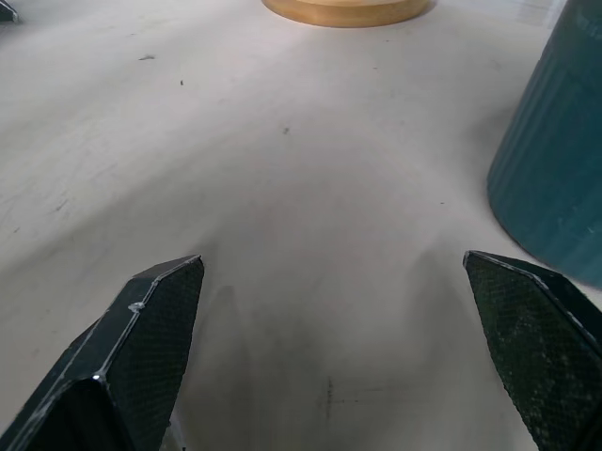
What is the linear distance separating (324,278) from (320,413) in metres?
0.037

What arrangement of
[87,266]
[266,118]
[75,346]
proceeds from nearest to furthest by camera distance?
[75,346] < [87,266] < [266,118]

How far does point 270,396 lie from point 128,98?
160mm

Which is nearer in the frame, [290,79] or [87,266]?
[87,266]

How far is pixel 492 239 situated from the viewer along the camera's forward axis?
120mm

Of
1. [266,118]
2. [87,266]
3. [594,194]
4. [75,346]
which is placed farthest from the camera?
[266,118]

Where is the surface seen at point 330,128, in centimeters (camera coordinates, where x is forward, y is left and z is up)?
(16.1, -1.5, 4.2)

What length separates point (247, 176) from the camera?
0.143 m

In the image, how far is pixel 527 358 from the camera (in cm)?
7.3

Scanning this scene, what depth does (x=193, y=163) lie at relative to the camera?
14.8cm

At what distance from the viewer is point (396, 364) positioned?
3.72 inches

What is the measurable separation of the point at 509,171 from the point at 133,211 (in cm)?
12.7

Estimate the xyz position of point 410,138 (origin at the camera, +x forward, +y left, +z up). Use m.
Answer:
(0.153, -0.047, 0.036)

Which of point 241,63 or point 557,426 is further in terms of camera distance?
point 241,63

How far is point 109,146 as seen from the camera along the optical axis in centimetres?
15.8

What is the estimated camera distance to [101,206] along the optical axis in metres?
0.135

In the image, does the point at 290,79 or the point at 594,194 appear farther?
the point at 290,79

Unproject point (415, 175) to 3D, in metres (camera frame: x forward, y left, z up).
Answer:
(0.139, -0.045, 0.019)

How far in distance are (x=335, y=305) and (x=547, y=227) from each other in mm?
65

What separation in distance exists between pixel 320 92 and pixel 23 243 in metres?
0.138

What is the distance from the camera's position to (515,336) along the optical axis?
0.077 m

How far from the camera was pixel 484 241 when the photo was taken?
0.391 ft

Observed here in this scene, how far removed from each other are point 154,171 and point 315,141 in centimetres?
6.6
